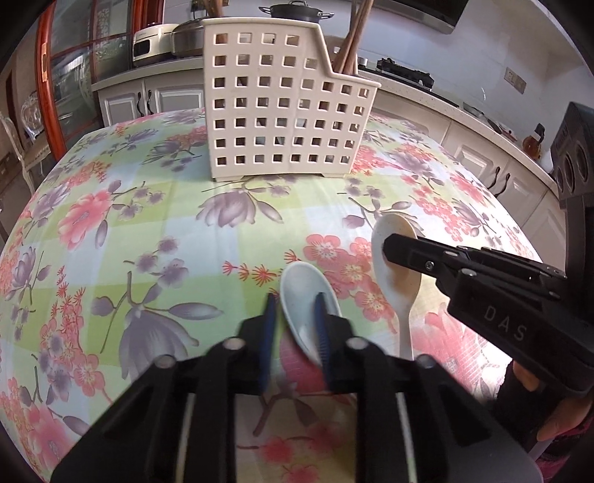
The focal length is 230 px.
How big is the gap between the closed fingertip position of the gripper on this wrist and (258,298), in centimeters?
2.3

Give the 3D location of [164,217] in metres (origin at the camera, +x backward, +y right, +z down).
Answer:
(-0.167, -0.109, -0.023)

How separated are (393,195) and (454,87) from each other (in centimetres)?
121.8

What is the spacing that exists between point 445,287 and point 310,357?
79 millimetres

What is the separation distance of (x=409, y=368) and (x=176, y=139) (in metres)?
0.34

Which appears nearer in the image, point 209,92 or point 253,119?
point 209,92

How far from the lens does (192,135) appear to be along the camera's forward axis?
0.889 feet

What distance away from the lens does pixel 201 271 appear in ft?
0.46

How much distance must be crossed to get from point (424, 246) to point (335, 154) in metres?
0.13

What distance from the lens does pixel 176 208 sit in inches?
6.90

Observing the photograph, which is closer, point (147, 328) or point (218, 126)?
point (147, 328)

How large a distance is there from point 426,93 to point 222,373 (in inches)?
30.55

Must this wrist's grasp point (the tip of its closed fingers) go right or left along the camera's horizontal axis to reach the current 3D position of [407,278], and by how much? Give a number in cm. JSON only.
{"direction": "right", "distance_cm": 7.3}

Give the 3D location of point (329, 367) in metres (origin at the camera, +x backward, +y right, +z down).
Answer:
(-0.072, 0.012, 0.043)

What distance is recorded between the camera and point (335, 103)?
0.540 ft

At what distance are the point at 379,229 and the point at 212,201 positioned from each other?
136 millimetres

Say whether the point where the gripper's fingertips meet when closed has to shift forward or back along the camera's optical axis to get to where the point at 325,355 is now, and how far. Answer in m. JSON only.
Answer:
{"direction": "back", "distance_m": 0.052}

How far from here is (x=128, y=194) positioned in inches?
7.10

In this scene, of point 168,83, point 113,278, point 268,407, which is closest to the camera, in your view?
point 268,407

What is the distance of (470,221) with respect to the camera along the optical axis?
0.758ft

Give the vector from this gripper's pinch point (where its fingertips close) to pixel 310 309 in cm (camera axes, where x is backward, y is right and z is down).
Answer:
(0.6, 0.9, 0.1)

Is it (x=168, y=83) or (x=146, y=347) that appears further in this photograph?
(x=168, y=83)

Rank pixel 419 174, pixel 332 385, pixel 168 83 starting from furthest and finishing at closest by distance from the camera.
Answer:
pixel 168 83 → pixel 419 174 → pixel 332 385

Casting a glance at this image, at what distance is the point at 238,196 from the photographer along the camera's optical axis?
0.631 ft

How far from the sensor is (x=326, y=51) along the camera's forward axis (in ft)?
0.41

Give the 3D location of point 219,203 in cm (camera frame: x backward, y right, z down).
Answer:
(-18.5, -6.4, -3.5)

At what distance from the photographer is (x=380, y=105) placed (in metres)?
0.56
